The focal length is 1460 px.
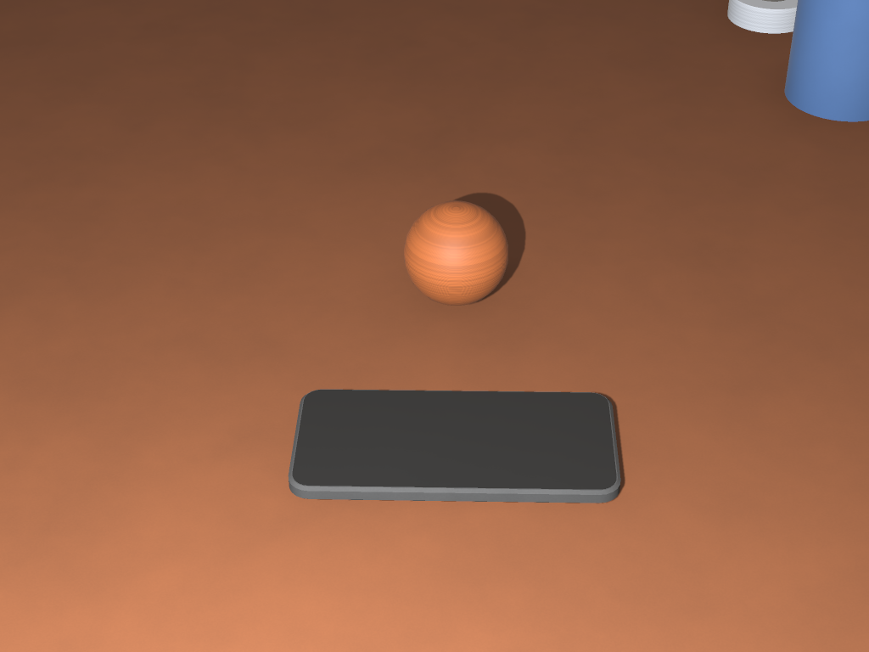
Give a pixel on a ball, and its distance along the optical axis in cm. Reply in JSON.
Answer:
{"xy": [456, 253], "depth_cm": 76.4}

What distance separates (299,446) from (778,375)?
0.25m

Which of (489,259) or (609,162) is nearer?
(489,259)

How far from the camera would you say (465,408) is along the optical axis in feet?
2.35

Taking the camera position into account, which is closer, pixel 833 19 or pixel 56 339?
pixel 56 339

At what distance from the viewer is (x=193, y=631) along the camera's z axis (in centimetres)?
61.3

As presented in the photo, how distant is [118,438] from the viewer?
0.71m

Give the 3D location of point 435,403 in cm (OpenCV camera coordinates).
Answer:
(0.1, 3.8, 72.0)

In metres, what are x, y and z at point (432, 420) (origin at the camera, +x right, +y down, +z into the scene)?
(-0.001, 0.046, 0.710)

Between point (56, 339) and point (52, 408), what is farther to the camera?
point (56, 339)

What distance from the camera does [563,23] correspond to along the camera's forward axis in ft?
3.60

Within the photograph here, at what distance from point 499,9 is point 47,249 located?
0.43 m

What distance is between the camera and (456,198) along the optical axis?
89.3 centimetres

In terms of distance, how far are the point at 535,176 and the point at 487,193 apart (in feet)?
0.12

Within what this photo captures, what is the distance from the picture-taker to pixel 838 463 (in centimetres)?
69.5

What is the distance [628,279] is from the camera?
82.1 centimetres

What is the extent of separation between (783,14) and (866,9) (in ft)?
0.50

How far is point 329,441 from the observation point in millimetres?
698
